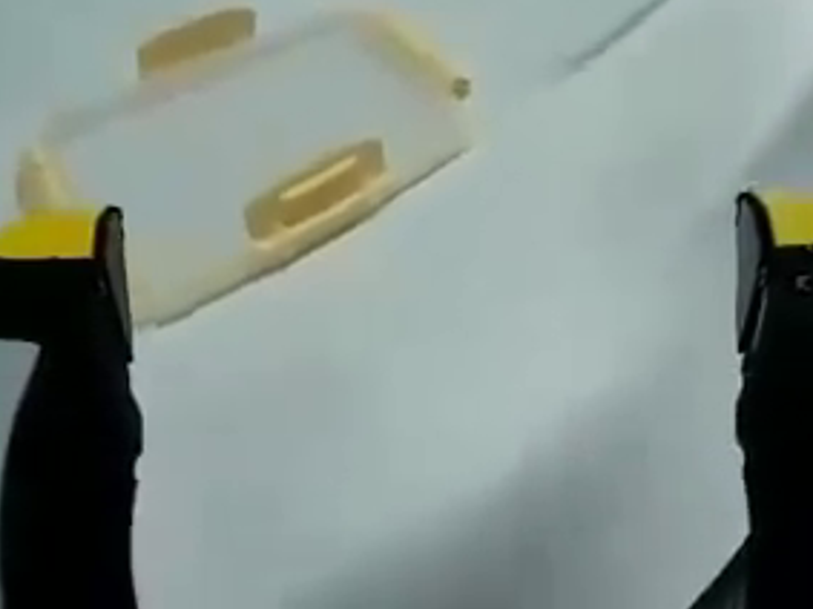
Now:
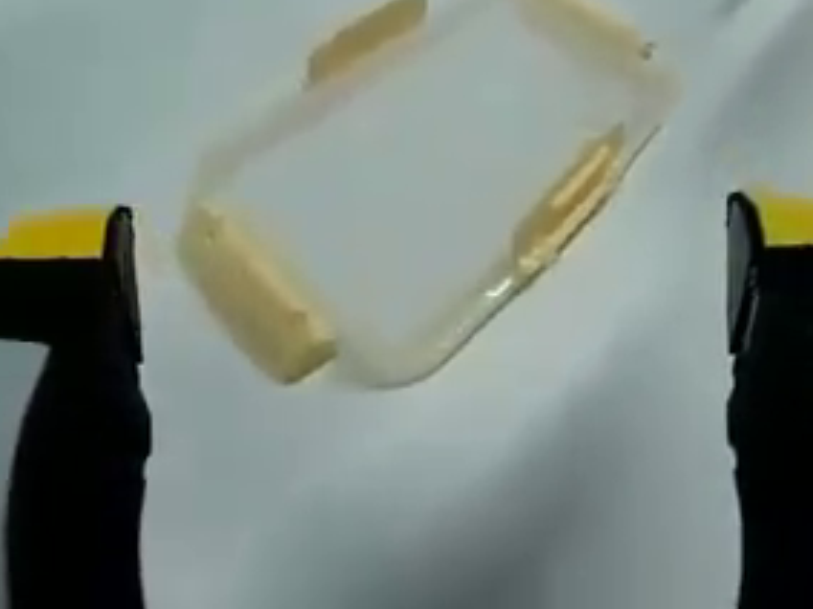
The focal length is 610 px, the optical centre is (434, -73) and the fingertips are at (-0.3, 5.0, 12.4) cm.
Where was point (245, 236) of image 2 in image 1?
[63, 183]
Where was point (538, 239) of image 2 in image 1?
[277, 228]
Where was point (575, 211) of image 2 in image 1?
[325, 212]
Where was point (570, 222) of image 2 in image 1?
[320, 222]
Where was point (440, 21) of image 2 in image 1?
[279, 37]
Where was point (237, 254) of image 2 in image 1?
[55, 195]
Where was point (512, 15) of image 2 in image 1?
[352, 40]
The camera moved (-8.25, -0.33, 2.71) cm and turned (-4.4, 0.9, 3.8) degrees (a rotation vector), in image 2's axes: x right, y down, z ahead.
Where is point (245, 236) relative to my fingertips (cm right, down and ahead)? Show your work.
In image 1: (63, 183)
Lens distortion: too large to triangulate
Depth ~ 16.4 cm
Right of the camera ~ -5.8 cm
Down from the camera ~ 9.5 cm
From the fingertips = (right, down, depth) - fingertips = (-5.8, 9.5, 16.4) - (-0.3, 5.0, 12.4) = (-5.5, 4.5, 4.0) cm
Between the fingers? no
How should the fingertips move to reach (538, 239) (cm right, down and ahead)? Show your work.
In image 1: (277, 228)
Lens distortion: too large to triangulate
Depth ~ 16.7 cm
Right of the camera ~ 3.2 cm
Down from the camera ~ 9.6 cm
From the fingertips = (right, down, depth) - fingertips = (3.2, 9.6, 16.7) - (-0.3, 5.0, 12.4) = (3.5, 4.6, 4.3) cm
Between the fingers? no
